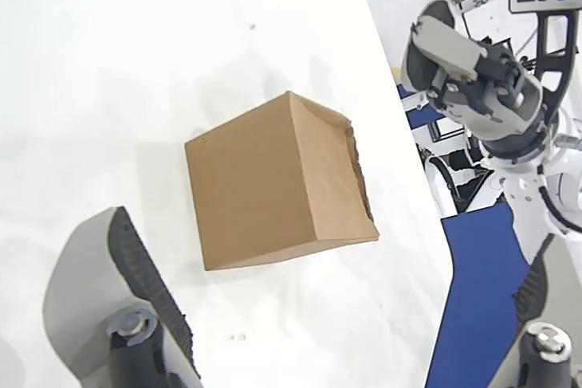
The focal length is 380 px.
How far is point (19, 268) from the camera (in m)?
0.142
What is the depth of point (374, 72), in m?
0.619
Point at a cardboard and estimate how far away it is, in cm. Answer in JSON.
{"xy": [279, 188], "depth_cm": 20.3}
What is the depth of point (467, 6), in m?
6.232
